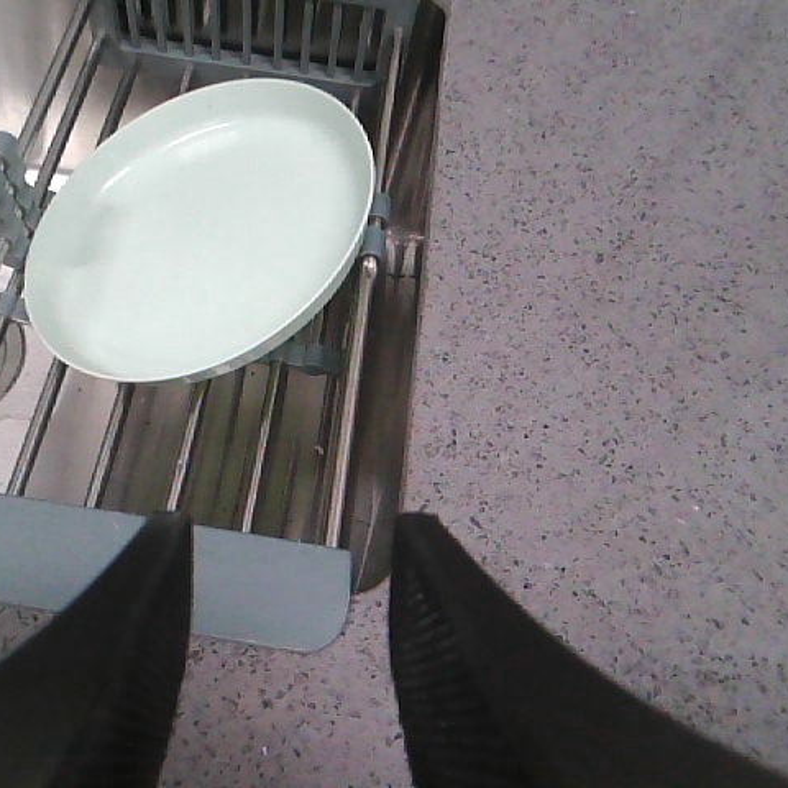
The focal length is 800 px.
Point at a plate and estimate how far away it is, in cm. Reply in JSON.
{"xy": [204, 233], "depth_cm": 41.4}
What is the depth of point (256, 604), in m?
0.273
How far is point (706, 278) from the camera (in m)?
0.349
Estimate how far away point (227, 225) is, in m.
0.412
